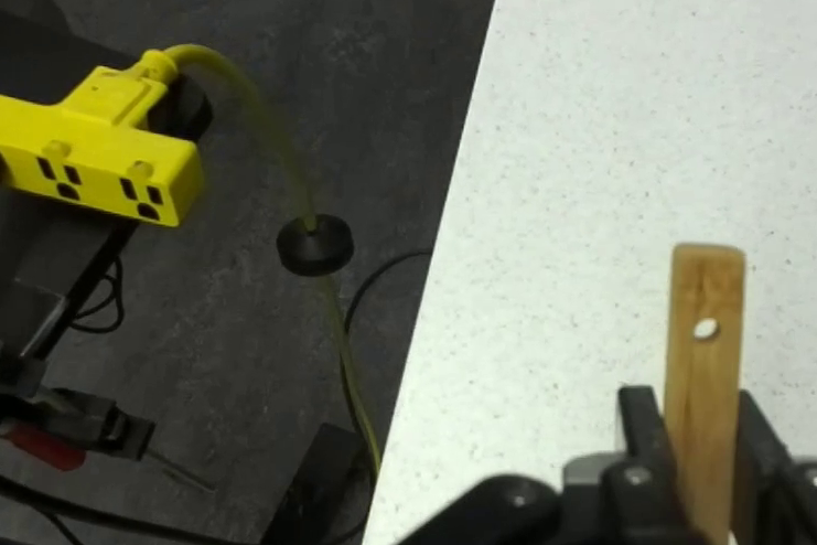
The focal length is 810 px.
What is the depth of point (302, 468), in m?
1.131
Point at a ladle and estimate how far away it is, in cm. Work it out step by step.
Position in the image: (707, 380)
Opposite edges: (663, 402), (738, 406)
Apparent size = √((738 − 663)² + (406 − 402)²) = 75 px
Real size ≈ 1.3 cm
Distance from the camera = focal length × real size ÷ apparent size = 810 × 1.3 ÷ 75 = 14.0 cm
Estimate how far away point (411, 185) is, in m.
1.425
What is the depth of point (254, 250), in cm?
134.3
